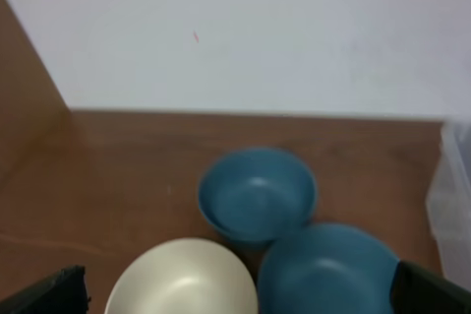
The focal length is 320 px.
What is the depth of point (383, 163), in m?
0.54
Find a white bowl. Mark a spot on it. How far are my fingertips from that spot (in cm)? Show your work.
Where the fingertips would meet: at (229, 279), depth ≈ 9.5 cm
White bowl: at (183, 296), depth ≈ 41.4 cm
Forward = object depth − fingertip depth = 41.4 − 9.5 = 31.9 cm
Right of the fingertips ≈ -6.3 cm
Down from the fingertips ≈ 13.6 cm
Distance = √(forward² + right² + down²) = √(31.9² + (-6.3)² + 13.6²) = 35.2 cm
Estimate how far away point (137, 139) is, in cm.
65.0
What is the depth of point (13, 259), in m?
0.48
